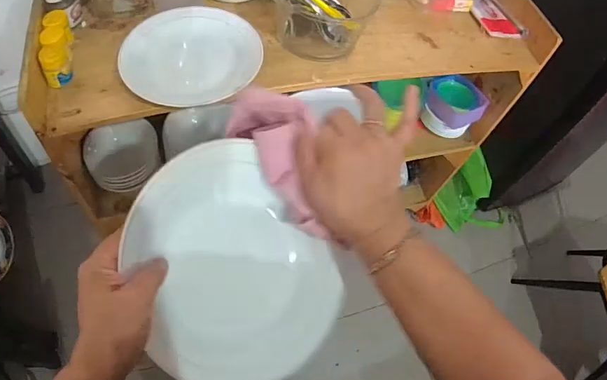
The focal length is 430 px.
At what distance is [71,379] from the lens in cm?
25.3

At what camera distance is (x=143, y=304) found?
29.7 centimetres

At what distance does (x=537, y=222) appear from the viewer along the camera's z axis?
1.62 m

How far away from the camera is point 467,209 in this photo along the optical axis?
1.57 m

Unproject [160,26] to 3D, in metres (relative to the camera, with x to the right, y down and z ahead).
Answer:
(-0.222, -0.262, 0.623)

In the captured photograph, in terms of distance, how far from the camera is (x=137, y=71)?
24.22 inches

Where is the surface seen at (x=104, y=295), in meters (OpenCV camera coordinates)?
(-0.143, 0.076, 0.280)

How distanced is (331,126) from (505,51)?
64.3cm

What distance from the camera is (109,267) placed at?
29.6 cm

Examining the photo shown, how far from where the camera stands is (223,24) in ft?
2.09

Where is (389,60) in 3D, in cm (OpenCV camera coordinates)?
(15.8, -23.6, 75.2)

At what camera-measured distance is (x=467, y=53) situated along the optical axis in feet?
2.60

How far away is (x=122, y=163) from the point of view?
85.2 centimetres
